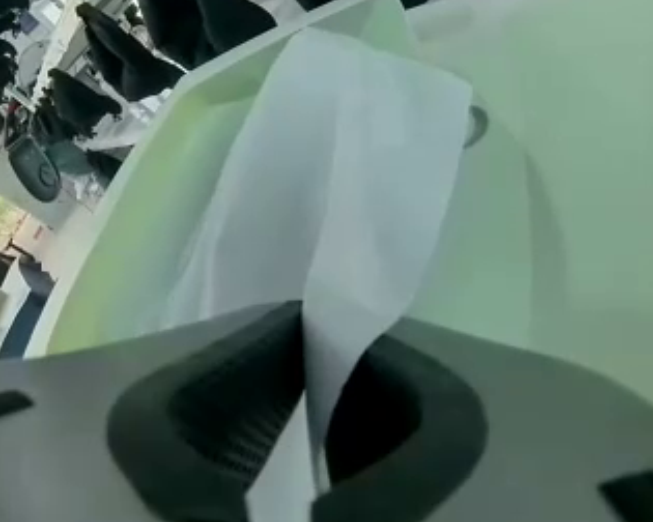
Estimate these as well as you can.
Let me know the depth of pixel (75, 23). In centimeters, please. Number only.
40.1
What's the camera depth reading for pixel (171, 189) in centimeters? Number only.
22.6
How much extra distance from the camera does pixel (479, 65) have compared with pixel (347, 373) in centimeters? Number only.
4.4
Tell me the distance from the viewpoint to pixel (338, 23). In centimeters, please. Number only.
15.6
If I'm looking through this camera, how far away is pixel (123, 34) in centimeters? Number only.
38.1
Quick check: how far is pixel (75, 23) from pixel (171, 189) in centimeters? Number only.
59.7
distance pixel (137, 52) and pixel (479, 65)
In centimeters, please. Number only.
56.7
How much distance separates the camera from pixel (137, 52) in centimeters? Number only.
41.2
